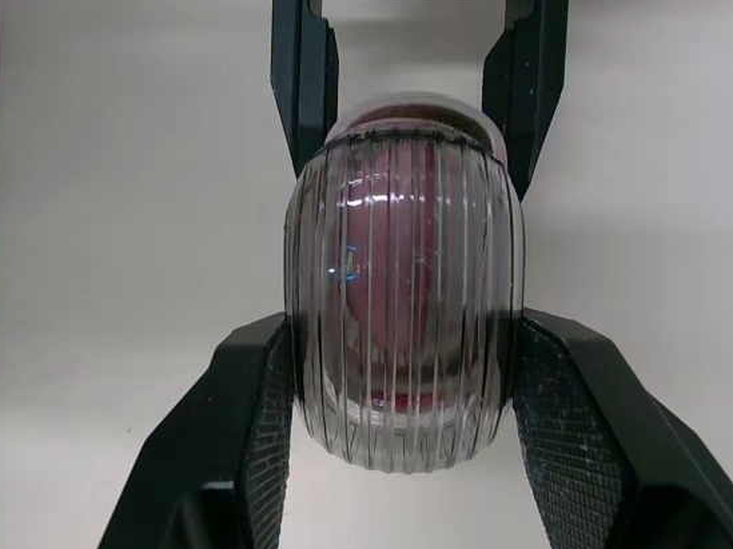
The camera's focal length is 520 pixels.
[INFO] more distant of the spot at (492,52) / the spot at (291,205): the spot at (492,52)
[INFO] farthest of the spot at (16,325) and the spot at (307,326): the spot at (16,325)
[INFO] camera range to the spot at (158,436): 2.5 in
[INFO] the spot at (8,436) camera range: 8.4 in
